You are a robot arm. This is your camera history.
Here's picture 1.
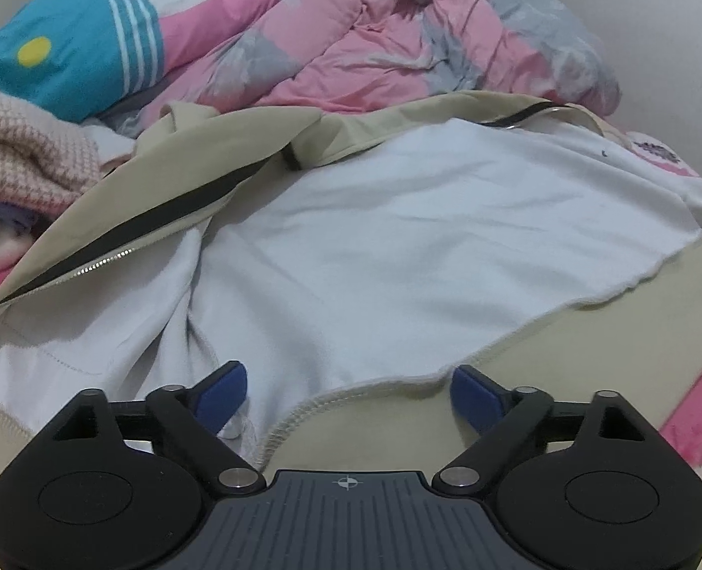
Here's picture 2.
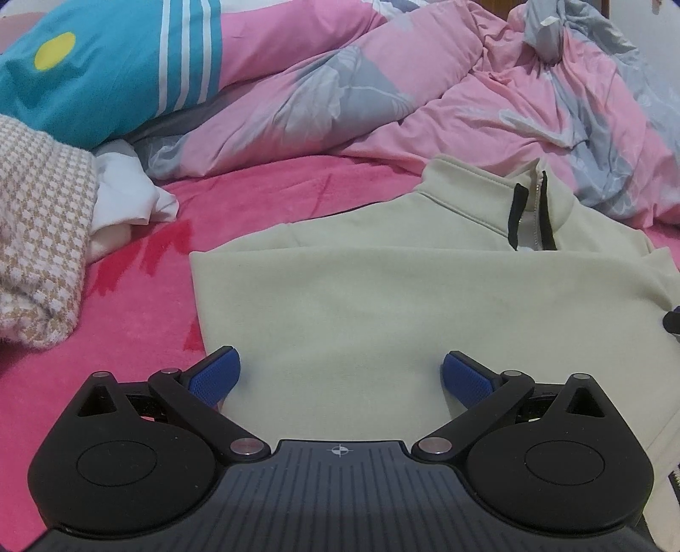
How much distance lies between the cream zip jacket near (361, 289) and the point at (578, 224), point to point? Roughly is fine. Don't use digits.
Two hundred thirty-two millimetres.

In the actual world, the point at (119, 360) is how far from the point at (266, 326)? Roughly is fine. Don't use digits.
Eighty-six millimetres.

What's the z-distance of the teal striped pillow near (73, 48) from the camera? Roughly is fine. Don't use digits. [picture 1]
Three hundred forty-three millimetres.

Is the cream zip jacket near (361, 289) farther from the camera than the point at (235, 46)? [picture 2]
No.

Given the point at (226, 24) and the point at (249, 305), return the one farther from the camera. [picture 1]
The point at (226, 24).

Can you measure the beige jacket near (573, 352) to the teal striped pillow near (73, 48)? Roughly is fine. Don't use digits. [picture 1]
Six hundred sixty-five millimetres.

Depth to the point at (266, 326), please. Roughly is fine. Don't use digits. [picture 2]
One hundred forty-seven millimetres.

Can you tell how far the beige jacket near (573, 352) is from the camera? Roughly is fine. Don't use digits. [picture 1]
One hundred sixty-six millimetres.

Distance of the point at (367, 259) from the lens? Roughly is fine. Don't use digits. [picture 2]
One hundred eighty-one millimetres.

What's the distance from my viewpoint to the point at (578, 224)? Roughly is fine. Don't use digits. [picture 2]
Two hundred thirty-seven millimetres.

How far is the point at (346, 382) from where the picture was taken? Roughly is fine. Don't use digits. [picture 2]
One hundred thirty millimetres.

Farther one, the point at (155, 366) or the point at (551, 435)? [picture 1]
The point at (155, 366).

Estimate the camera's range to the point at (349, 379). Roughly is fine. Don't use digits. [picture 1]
One hundred fifty-three millimetres.

